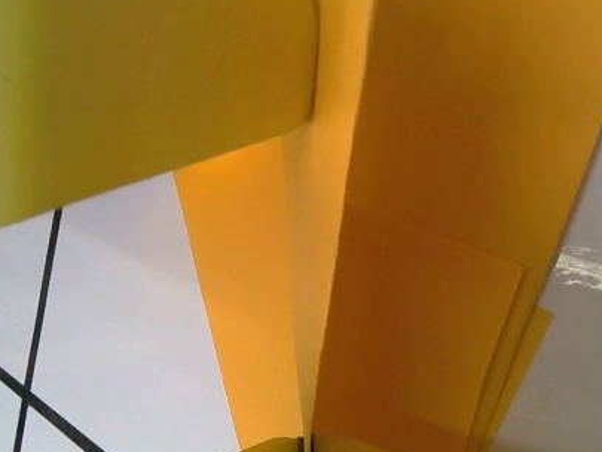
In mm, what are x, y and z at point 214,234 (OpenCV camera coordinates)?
(-19, 2, 127)

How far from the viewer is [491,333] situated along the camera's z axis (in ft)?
0.29

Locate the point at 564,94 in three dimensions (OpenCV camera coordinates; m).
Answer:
(0.038, -0.019, 0.086)

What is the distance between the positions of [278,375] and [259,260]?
0.076 feet

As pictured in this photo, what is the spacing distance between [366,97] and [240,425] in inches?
2.74

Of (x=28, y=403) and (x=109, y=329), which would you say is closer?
(x=109, y=329)

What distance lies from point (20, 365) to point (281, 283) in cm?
10.4

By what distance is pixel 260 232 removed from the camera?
119 millimetres

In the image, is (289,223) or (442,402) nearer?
(442,402)

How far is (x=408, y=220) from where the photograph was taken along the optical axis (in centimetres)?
9.9

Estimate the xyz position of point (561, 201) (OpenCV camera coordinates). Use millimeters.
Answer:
(37, -4, 85)

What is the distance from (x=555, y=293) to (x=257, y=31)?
0.06 meters

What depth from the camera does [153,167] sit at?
5.4 cm

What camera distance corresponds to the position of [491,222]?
91 mm

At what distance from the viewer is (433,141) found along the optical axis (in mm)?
97

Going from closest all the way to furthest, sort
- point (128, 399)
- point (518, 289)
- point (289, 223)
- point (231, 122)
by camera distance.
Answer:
1. point (231, 122)
2. point (518, 289)
3. point (289, 223)
4. point (128, 399)

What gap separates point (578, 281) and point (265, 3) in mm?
57

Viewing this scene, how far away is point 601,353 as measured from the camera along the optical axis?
0.08m

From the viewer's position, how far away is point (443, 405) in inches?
3.64

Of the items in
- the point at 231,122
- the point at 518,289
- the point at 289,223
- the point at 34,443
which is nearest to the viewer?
the point at 231,122

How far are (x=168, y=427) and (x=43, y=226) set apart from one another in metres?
0.07

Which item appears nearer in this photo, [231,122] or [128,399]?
[231,122]

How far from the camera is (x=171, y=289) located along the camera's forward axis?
0.13 m
